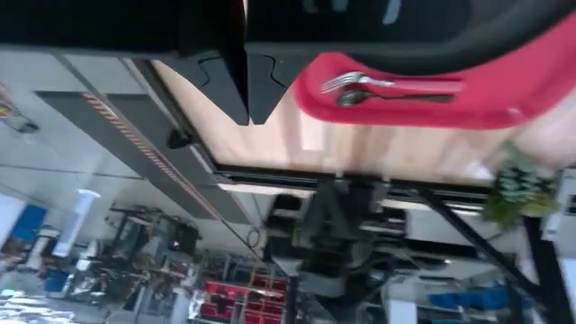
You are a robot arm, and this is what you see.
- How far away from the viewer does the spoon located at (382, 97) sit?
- Around 0.44 m
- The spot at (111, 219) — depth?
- Around 4.80 m
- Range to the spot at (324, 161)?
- Around 0.66 m
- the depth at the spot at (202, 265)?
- Around 5.15 m
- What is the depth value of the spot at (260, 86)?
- Around 0.07 m
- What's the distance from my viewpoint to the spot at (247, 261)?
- Around 5.32 m
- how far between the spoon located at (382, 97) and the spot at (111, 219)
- Around 5.41 m
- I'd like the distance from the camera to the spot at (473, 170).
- Around 0.60 m
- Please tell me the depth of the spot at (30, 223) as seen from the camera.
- Around 4.83 m
